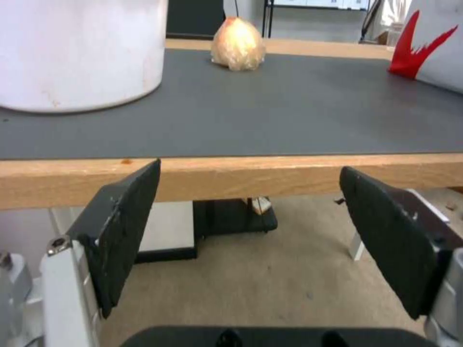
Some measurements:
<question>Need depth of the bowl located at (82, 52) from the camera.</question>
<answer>21.9 cm</answer>
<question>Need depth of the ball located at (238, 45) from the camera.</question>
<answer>38.3 cm</answer>
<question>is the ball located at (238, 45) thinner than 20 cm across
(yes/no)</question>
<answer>yes</answer>
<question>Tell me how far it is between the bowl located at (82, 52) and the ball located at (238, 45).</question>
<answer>23.6 cm</answer>
